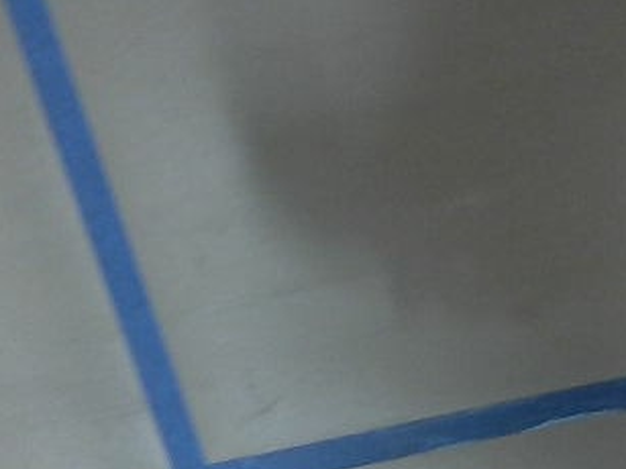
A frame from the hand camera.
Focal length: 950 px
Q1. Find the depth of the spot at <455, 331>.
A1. 26.2 cm

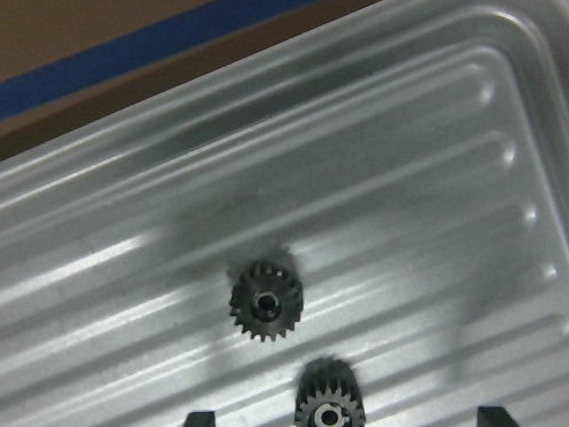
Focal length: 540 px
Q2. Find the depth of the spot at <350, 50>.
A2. 15.4 cm

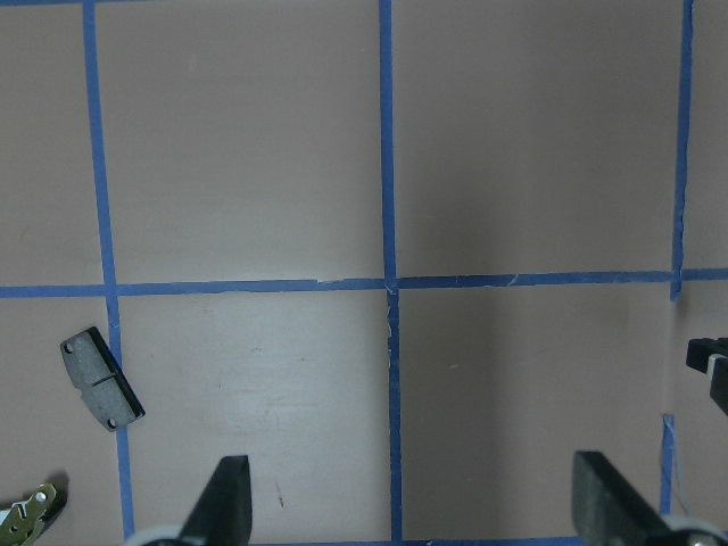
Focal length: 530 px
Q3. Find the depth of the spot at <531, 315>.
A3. 45.3 cm

